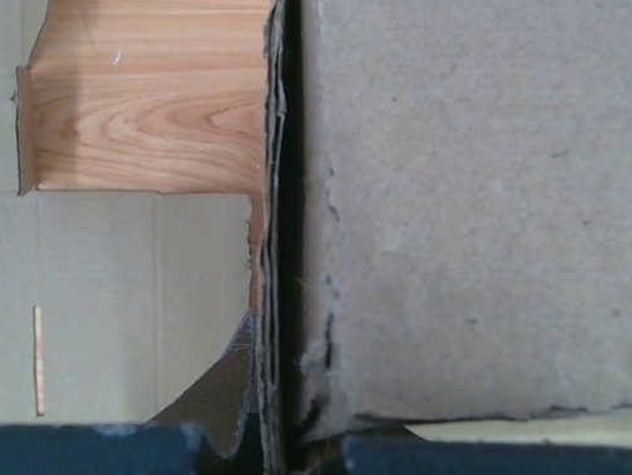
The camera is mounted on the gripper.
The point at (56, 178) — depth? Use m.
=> 0.281
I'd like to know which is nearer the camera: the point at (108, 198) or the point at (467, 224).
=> point at (467, 224)
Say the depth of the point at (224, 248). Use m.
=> 0.300
